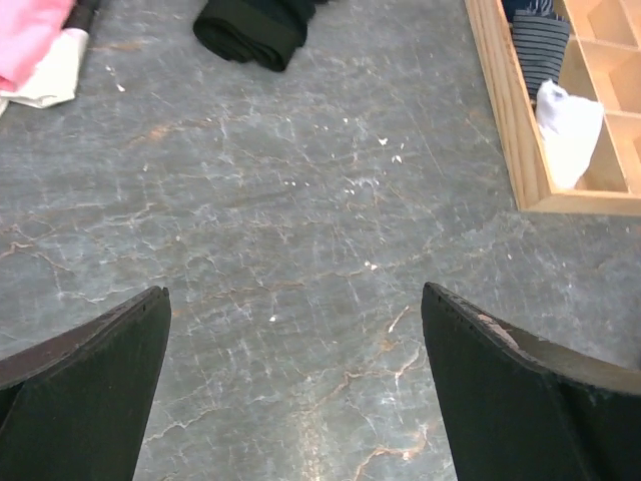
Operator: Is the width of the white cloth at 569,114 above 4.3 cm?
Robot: yes
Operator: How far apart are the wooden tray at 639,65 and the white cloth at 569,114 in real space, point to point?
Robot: 23.5 cm
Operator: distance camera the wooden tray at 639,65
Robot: 56.8 cm
